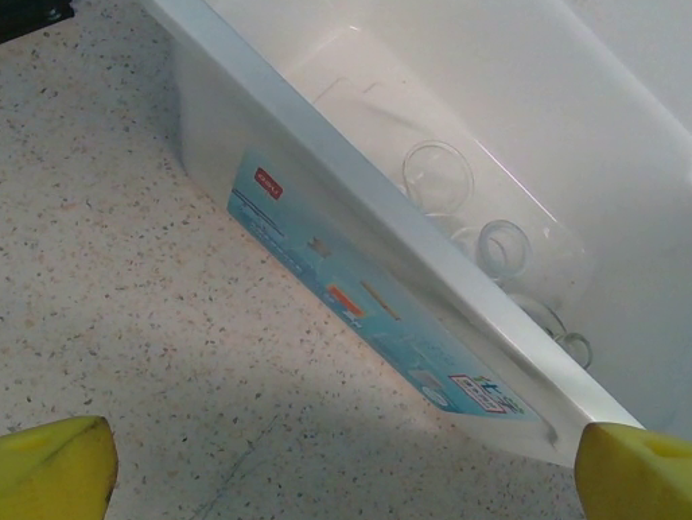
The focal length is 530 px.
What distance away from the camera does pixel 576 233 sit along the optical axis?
0.41 m

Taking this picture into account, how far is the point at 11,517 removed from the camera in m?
0.07

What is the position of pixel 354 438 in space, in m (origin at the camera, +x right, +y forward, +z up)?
(0.005, 0.321, -0.109)

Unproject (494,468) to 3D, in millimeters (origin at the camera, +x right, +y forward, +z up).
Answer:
(99, 349, -138)

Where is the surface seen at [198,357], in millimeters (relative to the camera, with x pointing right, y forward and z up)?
(-85, 302, -56)

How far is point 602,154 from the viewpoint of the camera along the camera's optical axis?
356mm

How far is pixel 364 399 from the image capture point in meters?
0.33

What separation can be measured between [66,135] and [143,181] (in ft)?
0.17

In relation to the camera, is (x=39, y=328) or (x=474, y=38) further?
(x=474, y=38)

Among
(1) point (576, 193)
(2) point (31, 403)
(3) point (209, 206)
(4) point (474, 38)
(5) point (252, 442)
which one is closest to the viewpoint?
(2) point (31, 403)

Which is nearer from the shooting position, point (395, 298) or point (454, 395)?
point (395, 298)

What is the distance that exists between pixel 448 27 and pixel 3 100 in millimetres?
286

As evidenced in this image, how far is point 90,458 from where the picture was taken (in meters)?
0.09

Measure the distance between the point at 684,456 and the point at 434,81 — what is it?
0.36 meters

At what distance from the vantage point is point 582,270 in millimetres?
414

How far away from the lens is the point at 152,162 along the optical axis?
32.1cm

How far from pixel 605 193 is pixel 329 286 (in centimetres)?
22.2

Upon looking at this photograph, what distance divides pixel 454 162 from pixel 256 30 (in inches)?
7.16

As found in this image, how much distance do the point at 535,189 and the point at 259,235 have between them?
0.23 meters

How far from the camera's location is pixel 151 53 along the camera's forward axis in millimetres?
339

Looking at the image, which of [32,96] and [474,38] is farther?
[474,38]

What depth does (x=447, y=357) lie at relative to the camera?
9.92 inches

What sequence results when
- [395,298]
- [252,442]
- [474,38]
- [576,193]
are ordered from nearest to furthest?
[395,298] → [252,442] → [474,38] → [576,193]
